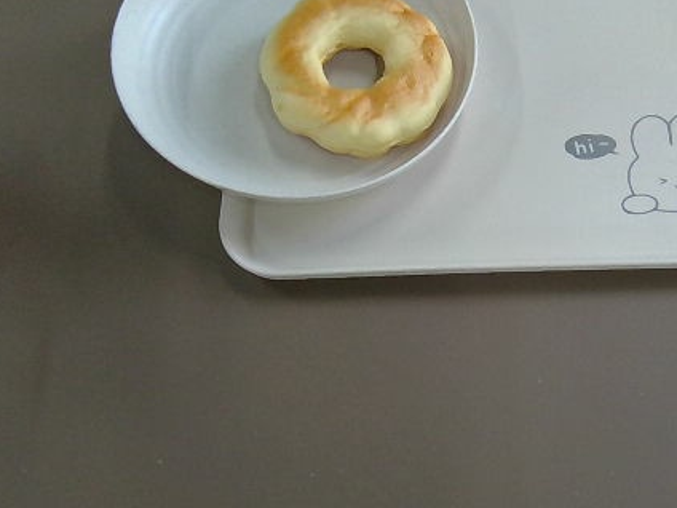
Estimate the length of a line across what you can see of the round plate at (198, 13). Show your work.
Real size ≈ 19.3 cm
Edges: (114, 73), (473, 73)
Size in pixels = 473 − 114 = 359 px
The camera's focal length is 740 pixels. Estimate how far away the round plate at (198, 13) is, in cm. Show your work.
Distance from the camera = focal length × real size ÷ size in pixels = 740 × 19.3 ÷ 359 = 39.8 cm
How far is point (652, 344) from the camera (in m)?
0.374
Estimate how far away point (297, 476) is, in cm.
36.2
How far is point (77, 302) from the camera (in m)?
0.401
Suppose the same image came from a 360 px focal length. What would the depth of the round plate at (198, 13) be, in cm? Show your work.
Distance from the camera = focal length × real size ÷ size in pixels = 360 × 19.3 ÷ 359 = 19.4 cm
